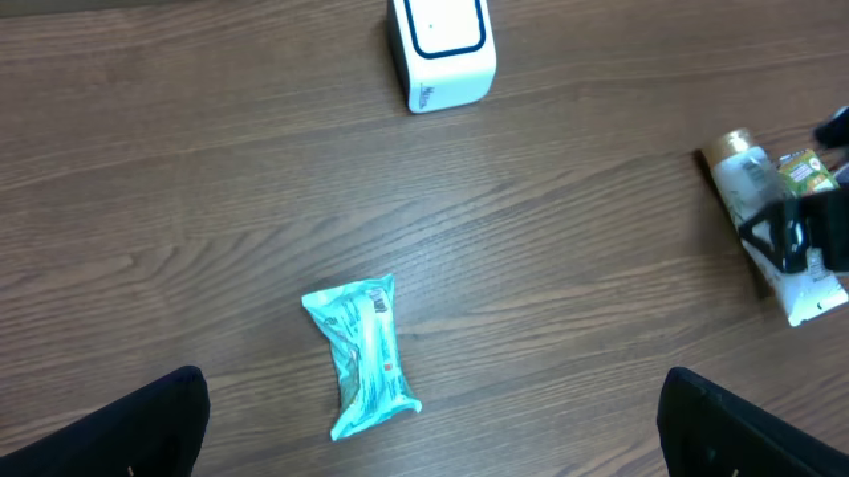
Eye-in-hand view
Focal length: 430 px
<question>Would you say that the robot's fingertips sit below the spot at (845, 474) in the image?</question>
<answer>No.</answer>
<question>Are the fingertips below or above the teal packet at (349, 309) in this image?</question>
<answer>The fingertips appear below the teal packet at (349, 309) in the image.</answer>
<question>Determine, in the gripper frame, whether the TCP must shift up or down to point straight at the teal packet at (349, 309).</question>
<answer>Move the gripper down.</answer>
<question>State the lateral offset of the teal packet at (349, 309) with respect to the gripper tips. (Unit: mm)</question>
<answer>Approximately 67 mm to the left.</answer>
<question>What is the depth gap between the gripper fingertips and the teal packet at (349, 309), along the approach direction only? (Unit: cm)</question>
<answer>Still 24.2 cm.</answer>
